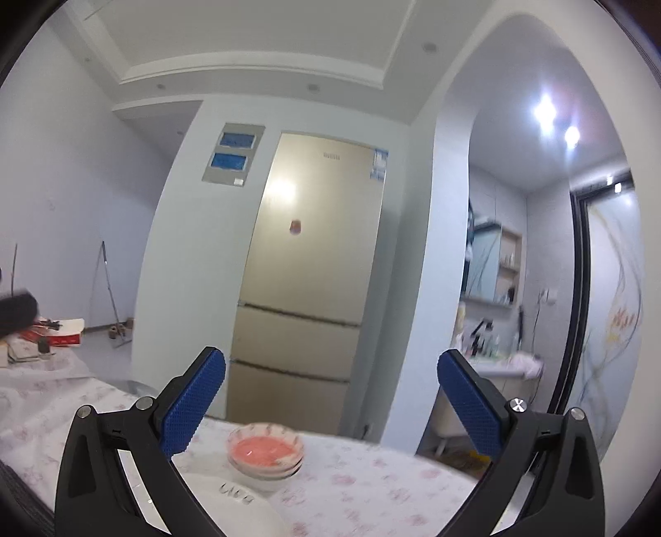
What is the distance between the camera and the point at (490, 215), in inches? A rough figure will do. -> Somewhere near 67 inches.
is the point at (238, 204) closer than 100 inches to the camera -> Yes.
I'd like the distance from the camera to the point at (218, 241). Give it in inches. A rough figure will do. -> Depth: 59 inches.
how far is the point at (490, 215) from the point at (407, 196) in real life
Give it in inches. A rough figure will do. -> Approximately 32 inches.
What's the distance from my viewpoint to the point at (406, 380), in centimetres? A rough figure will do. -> Depth: 109 centimetres.
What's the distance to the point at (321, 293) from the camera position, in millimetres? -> 1010 millimetres, roughly.
